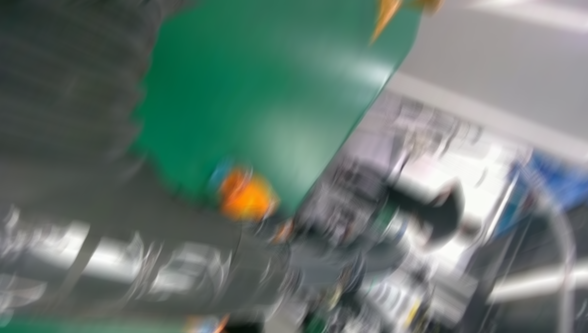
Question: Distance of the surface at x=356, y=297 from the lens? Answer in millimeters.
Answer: 1357

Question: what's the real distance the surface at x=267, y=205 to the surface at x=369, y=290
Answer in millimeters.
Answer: 1090

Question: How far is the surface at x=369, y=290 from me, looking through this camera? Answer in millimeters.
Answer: 1352

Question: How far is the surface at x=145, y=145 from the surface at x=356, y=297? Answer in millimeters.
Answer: 1295

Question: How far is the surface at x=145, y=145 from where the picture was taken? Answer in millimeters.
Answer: 301

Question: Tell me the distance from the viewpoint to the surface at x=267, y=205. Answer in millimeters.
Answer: 460

